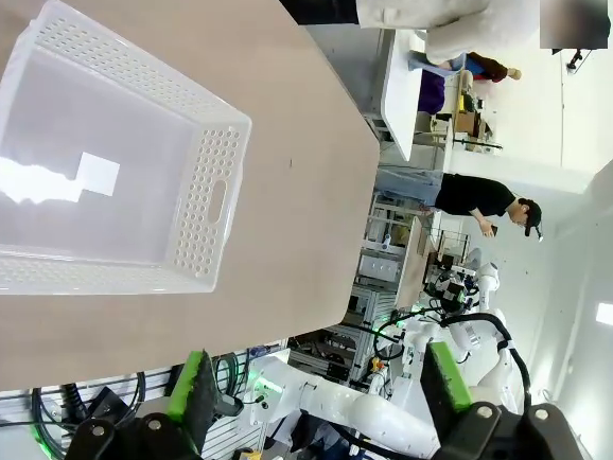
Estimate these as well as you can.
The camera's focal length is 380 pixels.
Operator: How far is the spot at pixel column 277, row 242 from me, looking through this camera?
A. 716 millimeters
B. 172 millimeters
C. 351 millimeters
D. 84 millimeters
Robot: A. 716 millimeters
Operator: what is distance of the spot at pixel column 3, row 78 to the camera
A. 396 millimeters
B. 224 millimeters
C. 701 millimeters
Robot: B. 224 millimeters
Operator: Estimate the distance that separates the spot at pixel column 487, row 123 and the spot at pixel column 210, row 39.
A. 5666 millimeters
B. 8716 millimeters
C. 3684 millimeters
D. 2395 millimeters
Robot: C. 3684 millimeters
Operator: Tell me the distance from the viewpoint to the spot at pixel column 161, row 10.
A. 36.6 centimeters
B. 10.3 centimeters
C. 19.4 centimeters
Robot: A. 36.6 centimeters
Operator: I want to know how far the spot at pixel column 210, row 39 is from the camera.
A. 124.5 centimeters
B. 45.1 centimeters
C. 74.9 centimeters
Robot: B. 45.1 centimeters
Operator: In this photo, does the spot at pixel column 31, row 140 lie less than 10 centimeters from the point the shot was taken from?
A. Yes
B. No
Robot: B. No
